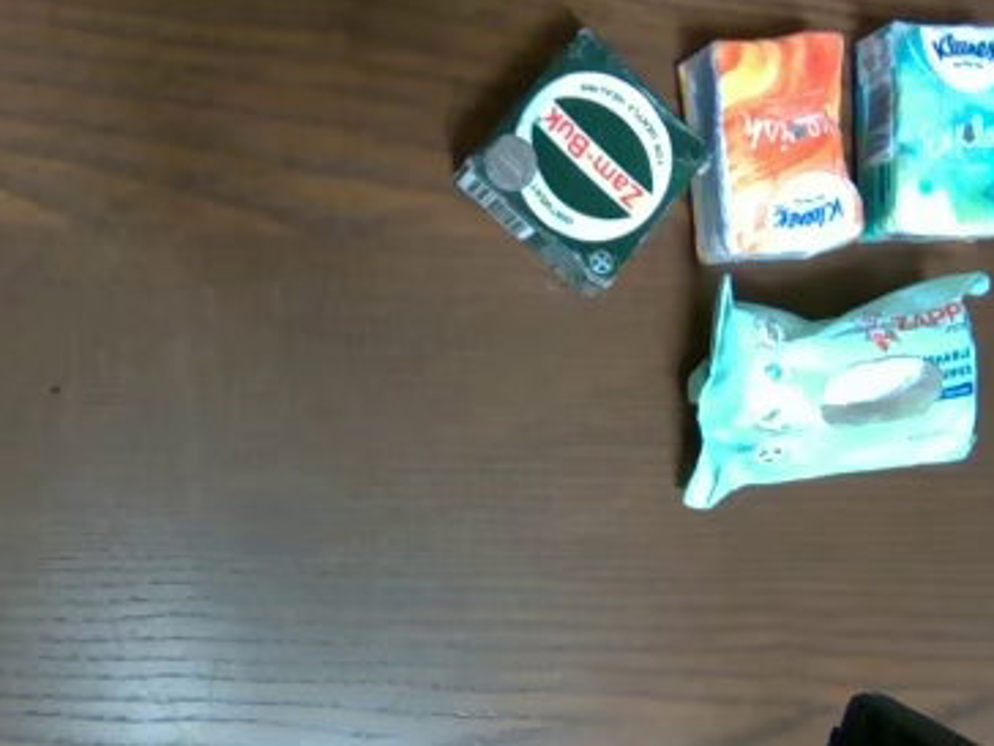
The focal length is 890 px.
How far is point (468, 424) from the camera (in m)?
0.32
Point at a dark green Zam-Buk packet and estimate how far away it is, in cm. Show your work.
Position in the image: (591, 159)
Opposite edges: (522, 240), (650, 94)
Size in the image = √((650 − 522)² + (240 − 94)²) = 194 px
Real size ≈ 6.6 cm
Distance = focal length × real size ÷ size in the image = 890 × 6.6 ÷ 194 = 30.3 cm
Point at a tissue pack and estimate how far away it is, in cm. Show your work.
Position in the image: (938, 72)
Opposite edges: (939, 25), (939, 239)
Size in the image = 239 − 25 = 214 px
Real size ≈ 7.4 cm
Distance = focal length × real size ÷ size in the image = 890 × 7.4 ÷ 214 = 30.8 cm
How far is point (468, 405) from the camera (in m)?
0.32
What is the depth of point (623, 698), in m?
0.34
